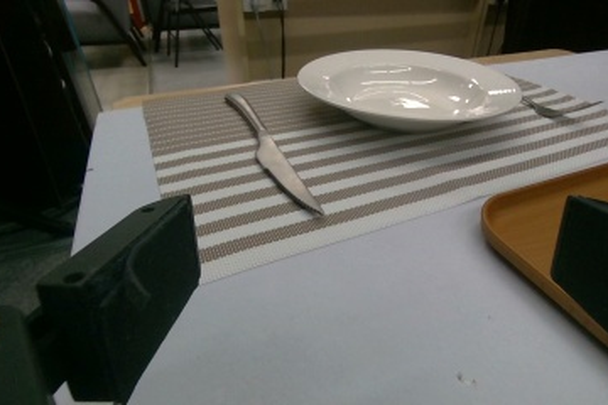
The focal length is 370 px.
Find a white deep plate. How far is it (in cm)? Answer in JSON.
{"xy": [409, 90], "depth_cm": 40.6}
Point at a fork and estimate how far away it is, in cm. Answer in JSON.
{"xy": [546, 112], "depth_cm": 38.9}
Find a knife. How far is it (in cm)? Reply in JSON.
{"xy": [272, 161], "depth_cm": 28.2}
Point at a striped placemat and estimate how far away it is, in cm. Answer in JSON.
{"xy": [384, 178], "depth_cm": 27.4}
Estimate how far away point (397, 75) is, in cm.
42.5
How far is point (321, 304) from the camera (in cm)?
17.9
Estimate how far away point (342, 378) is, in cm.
14.9
